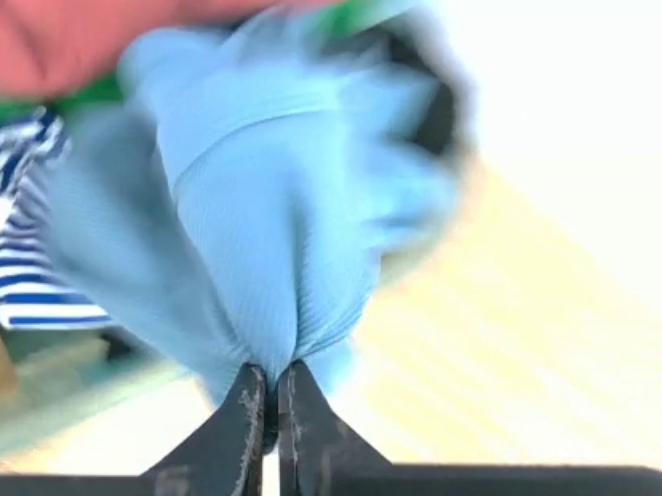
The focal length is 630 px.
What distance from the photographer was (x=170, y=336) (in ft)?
0.544

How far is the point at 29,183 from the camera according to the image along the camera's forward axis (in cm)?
27.9

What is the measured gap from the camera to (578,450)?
469 mm

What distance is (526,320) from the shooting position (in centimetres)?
46.4

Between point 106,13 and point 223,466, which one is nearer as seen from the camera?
point 223,466

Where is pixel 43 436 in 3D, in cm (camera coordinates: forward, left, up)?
(27.1, 13.0, -8.5)

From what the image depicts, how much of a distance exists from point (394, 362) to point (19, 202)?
254 millimetres

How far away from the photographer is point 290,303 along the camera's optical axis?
0.146 meters

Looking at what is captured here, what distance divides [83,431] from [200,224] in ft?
0.819

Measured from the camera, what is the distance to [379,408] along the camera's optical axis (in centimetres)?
41.8

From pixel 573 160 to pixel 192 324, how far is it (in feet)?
1.251

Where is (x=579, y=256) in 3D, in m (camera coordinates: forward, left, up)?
(0.486, -0.187, -0.007)

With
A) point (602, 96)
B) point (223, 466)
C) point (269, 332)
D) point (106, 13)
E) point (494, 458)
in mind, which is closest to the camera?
point (223, 466)

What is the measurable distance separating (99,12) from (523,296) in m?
0.337

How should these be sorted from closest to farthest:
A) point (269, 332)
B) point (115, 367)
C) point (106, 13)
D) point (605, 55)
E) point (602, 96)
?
point (269, 332), point (106, 13), point (115, 367), point (605, 55), point (602, 96)

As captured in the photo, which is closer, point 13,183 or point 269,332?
point 269,332

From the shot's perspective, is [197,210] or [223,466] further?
[197,210]

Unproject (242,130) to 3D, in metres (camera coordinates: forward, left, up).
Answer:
(0.172, 0.024, 0.032)

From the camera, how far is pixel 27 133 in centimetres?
29.0

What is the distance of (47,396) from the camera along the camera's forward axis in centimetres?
29.5

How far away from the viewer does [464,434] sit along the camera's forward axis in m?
0.438

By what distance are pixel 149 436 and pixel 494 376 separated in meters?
0.243

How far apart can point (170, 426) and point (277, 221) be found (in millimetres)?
255
